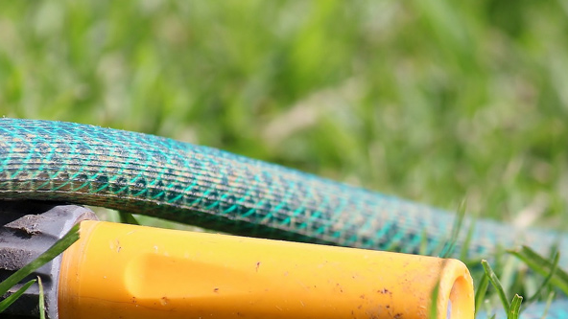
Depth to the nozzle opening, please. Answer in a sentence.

It's roughly 27.1 centimetres from the lens.

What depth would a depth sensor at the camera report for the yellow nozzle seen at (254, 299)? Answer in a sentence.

The camera is 26.7 centimetres from the yellow nozzle seen at (254, 299).

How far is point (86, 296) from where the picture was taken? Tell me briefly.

Approximately 27.5 centimetres.

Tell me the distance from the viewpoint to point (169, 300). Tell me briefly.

Depth: 27.1 centimetres.

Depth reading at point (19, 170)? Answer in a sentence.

Point (19, 170) sits about 27.6 centimetres away.

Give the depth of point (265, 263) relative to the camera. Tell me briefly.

About 26.8 centimetres.

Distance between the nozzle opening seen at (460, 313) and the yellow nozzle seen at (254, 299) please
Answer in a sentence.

They're about 3.8 centimetres apart.

